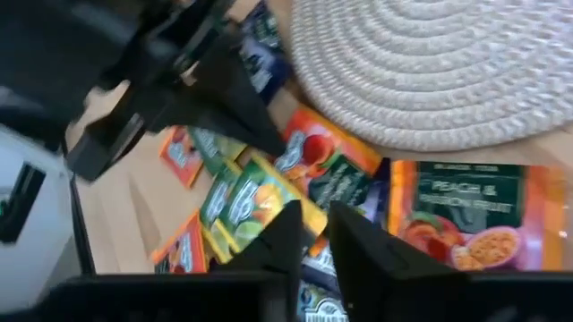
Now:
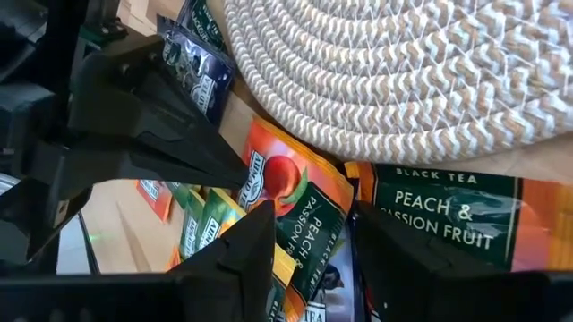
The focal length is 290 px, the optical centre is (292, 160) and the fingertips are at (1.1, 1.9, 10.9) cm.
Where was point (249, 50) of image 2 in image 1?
[308, 59]
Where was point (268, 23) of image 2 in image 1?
[329, 43]
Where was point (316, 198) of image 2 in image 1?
[346, 165]
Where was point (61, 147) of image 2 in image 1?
[168, 89]
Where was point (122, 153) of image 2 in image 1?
[205, 109]
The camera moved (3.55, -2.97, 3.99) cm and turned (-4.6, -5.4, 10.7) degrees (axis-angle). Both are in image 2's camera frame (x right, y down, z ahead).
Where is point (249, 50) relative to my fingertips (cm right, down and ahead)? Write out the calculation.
Match in image 1: (308, 59)
Lens distortion: small
Corrected for the turn = (308, 59) rotated by (4.6, 5.4, -10.7) degrees = (314, 28)
Parallax in x = 314 - 249 = 65 px
Pixels from centre = 314 - 292 = 22 px
Depth = (focal length * move right - pixels from centre * move ahead) / parallax = (290 * 3.55 - 22 * 3.99) / 65 = (1029.5 - 87.78) / 65 = 941.72 / 65 = 14.5 cm
Right of the camera = (x - centre x) * depth / focal length = (249 - 292) * 14.5 / 290 = -2.1 cm
Down from the camera = (y - centre y) * depth / focal length = (50 - 160) * 14.5 / 290 = -5.5 cm
From the fingertips = (right, down, depth) - fingertips = (-2.1, -5.5, 14.5) - (1.1, 1.9, 10.9) = (-3.2, -7.4, 3.6) cm
Between the fingers? no
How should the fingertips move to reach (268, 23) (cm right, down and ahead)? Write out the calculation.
Match in image 1: (329, 43)
Lens distortion: small
Corrected for the turn = (329, 43) rotated by (4.6, 5.4, -10.7) degrees = (333, 5)
Parallax in x = 333 - 268 = 65 px
Pixels from centre = 333 - 292 = 41 px
Depth = (focal length * move right - pixels from centre * move ahead) / parallax = (290 * 3.55 - 41 * 3.99) / 65 = (1029.5 - 163.59) / 65 = 865.91 / 65 = 13.3 cm
Right of the camera = (x - centre x) * depth / focal length = (268 - 292) * 13.3 / 290 = -1.1 cm
Down from the camera = (y - centre y) * depth / focal length = (23 - 160) * 13.3 / 290 = -6.3 cm
From the fingertips = (right, down, depth) - fingertips = (-1.1, -6.3, 13.3) - (1.1, 1.9, 10.9) = (-2.2, -8.2, 2.4) cm
Between the fingers? no
